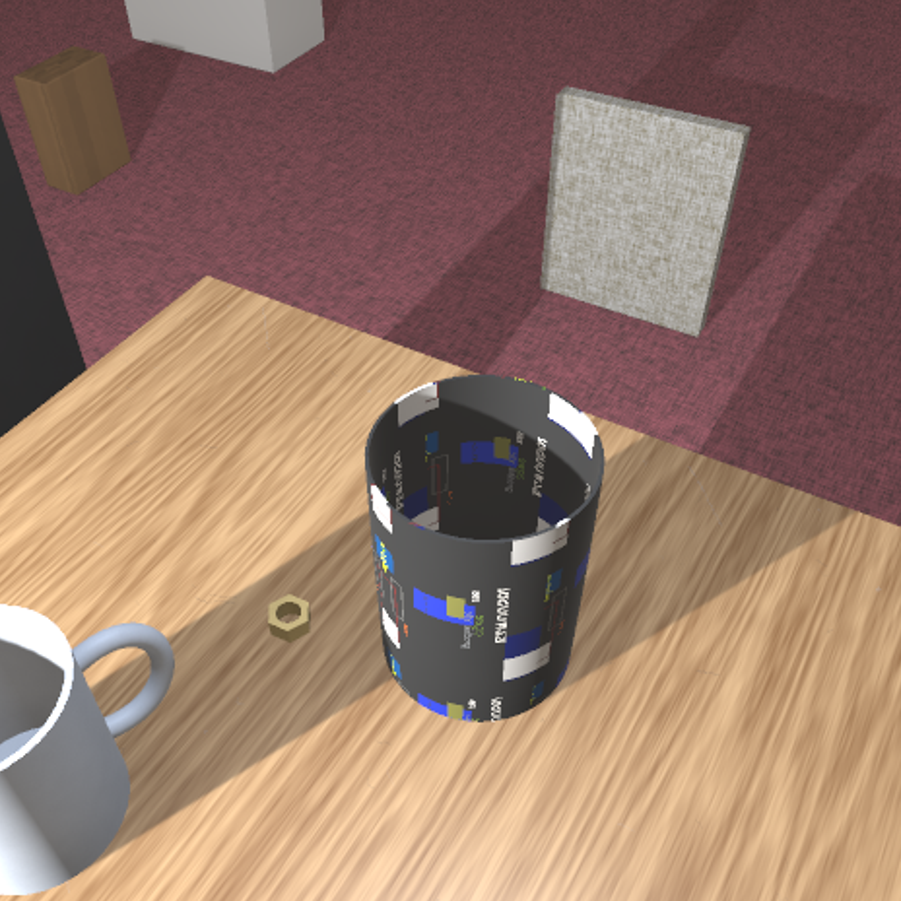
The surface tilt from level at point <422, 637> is 89°.
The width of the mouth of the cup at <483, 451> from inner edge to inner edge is 9 centimetres.
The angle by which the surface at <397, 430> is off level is 90°.
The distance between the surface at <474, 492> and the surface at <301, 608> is 10 centimetres.
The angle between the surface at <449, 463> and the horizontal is 90°.
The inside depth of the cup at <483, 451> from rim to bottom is 12 centimetres.
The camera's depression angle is 45°.
